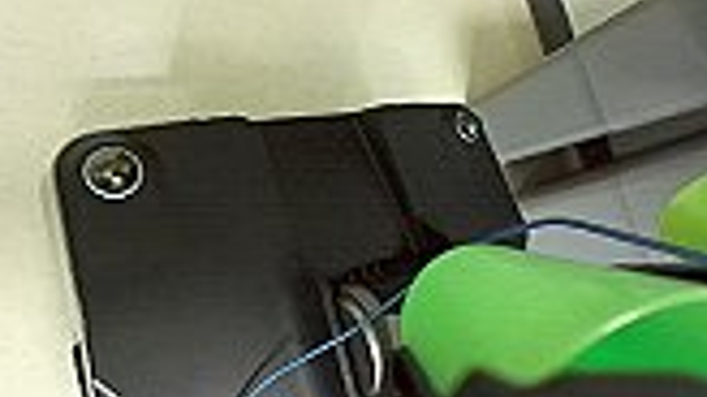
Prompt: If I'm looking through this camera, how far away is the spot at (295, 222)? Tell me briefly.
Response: It's roughly 19.9 inches from the lens.

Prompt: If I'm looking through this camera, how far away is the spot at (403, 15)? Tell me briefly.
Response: It's roughly 42.7 inches from the lens.

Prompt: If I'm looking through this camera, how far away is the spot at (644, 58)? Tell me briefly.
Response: It's roughly 30.7 inches from the lens.

